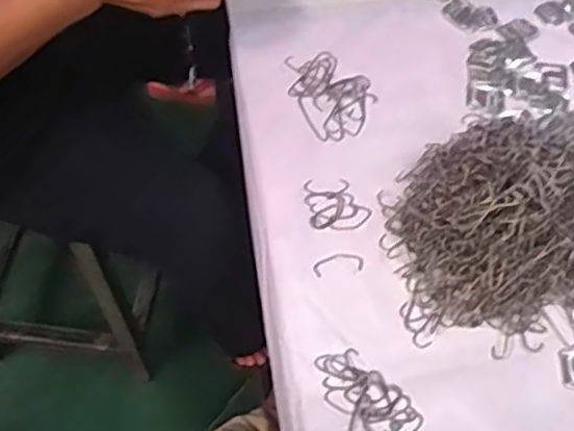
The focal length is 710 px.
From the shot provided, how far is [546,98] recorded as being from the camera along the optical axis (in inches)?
26.08

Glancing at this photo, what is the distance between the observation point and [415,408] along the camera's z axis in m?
0.510

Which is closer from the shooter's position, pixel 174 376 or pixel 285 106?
pixel 285 106

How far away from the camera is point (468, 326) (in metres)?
0.544

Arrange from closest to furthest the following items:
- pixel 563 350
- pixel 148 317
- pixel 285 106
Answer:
pixel 563 350
pixel 285 106
pixel 148 317

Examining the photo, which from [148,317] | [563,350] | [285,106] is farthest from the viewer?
[148,317]

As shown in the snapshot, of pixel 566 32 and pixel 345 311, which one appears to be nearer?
pixel 345 311

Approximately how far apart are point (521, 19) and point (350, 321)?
0.383m

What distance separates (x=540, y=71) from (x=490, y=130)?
7.02 inches

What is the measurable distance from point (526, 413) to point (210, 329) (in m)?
0.841

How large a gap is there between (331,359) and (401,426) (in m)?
0.069

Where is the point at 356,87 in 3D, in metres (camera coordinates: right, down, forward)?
(0.066, -0.120, 0.664)

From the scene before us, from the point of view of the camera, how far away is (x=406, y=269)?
0.563m

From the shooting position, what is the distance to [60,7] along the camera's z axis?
0.553 metres

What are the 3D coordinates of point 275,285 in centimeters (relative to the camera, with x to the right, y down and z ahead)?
(-0.9, 5.6, 56.2)

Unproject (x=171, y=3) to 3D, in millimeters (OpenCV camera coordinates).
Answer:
(-97, -179, 595)

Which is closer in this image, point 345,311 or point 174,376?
point 345,311

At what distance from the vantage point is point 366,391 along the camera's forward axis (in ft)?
1.685

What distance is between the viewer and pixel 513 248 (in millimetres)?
505

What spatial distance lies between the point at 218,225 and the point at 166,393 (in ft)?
1.128

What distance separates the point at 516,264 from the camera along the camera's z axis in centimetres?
52.2

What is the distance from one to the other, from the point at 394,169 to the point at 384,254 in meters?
0.087

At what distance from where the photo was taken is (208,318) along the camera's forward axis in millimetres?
1281
